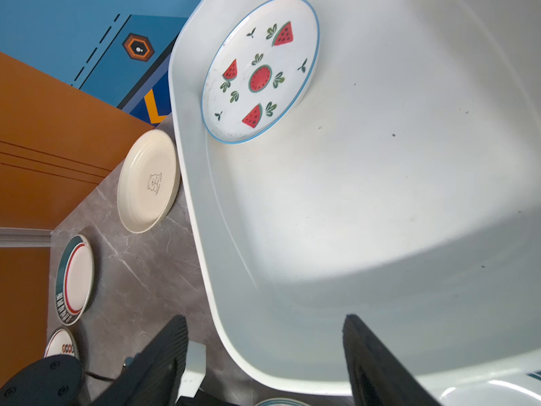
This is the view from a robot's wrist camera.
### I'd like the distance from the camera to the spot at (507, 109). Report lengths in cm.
19.7

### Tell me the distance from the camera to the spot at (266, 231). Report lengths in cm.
31.7

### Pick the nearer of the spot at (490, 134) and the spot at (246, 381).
spot at (490, 134)

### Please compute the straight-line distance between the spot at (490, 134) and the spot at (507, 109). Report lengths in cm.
2.1

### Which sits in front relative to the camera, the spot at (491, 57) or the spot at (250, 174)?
spot at (491, 57)

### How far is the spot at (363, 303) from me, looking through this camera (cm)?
24.3

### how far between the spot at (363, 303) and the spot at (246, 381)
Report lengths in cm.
18.8

